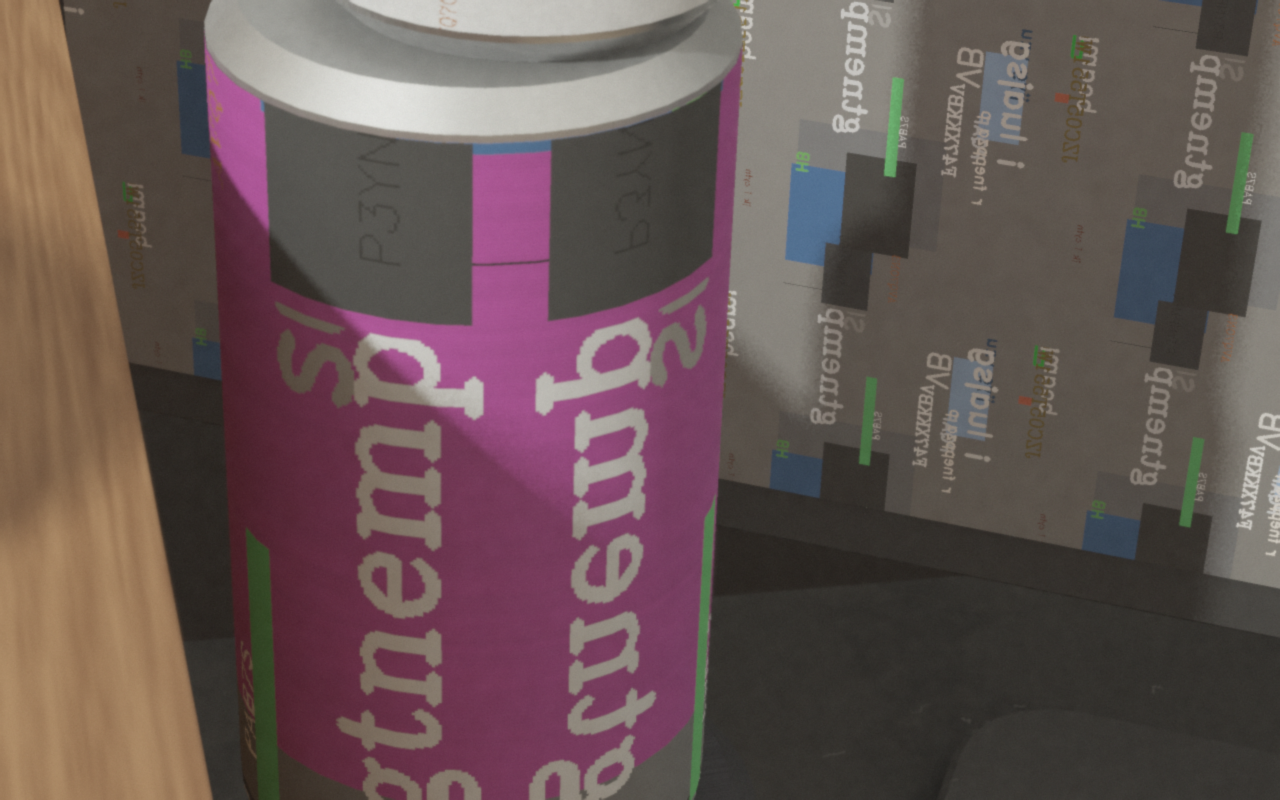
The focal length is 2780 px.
Could you check if the point at (717, 585) is closer to the camera than 40 cm? True or false?
Answer: False
The point at (888, 730) or the point at (972, 59): which one is farther away from the camera?
Answer: point at (888, 730)
How much distance separates the camera from the point at (610, 539)? In centimeters, please. Digits only.
Answer: 34.9
Which is the closer of the two, the point at (362, 145) or the point at (799, 484)?
Answer: point at (362, 145)
please estimate depth for the point at (591, 448)
In centimeters, please. Digits only.
Answer: 34.0
Give the 3D distance separating the point at (799, 484) and the point at (717, 585). In centimeters, please. Digits only.
Answer: 37.7
